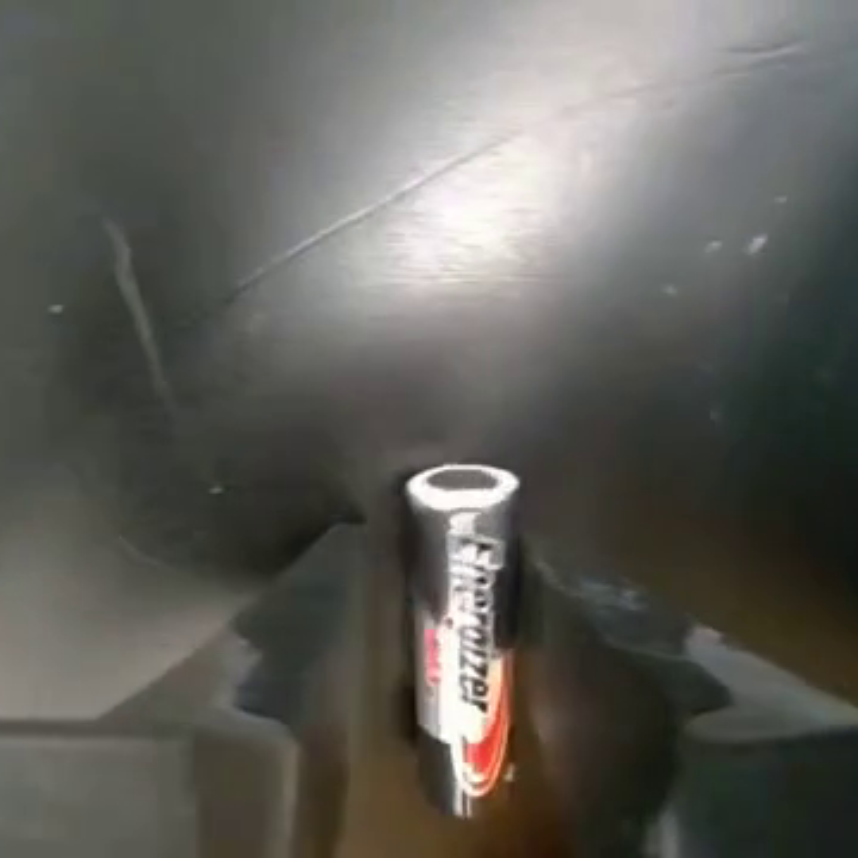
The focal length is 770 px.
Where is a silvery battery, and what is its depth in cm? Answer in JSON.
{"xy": [461, 496], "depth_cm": 8.9}
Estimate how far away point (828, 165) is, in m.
0.10
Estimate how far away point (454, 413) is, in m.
0.10
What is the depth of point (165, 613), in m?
0.10
